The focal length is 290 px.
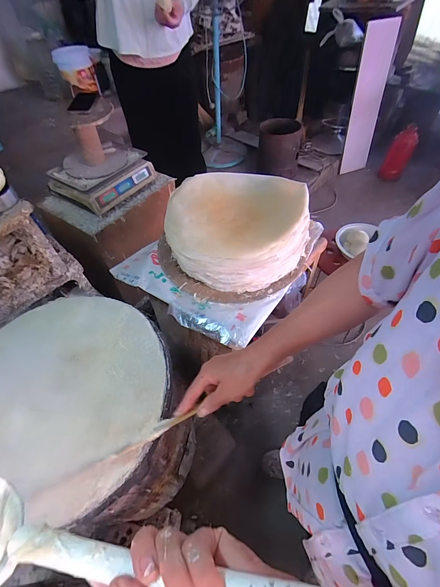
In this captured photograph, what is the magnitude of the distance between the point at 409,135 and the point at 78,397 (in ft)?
8.926

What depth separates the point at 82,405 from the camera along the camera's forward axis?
456mm

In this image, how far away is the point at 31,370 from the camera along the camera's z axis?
48.8cm

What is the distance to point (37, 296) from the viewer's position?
71.0 centimetres

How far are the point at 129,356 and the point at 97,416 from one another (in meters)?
0.106

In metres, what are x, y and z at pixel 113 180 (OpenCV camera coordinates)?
(-0.403, -0.425, 1.093)

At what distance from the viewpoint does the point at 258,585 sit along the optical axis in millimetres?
180

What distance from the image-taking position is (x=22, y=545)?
0.768ft

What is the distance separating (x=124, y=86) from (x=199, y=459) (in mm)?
1547

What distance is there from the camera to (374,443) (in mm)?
237

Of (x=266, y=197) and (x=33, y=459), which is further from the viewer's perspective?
(x=266, y=197)

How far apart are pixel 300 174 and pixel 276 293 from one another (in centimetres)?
171.6

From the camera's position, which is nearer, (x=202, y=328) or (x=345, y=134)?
(x=202, y=328)

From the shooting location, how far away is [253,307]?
29.39 inches

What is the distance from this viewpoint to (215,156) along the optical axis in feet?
7.626

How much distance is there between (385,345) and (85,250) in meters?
1.136

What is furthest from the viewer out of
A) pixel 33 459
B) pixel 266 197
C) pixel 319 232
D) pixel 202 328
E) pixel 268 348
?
pixel 319 232

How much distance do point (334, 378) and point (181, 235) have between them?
1.585 ft

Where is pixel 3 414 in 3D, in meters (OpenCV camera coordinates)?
(-0.339, 0.190, 0.454)

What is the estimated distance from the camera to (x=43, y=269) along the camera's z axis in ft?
2.290

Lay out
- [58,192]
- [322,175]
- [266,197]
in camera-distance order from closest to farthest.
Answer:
1. [266,197]
2. [58,192]
3. [322,175]

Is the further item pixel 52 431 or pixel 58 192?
pixel 58 192

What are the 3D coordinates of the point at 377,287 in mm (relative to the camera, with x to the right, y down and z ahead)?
(175, -7, 323)
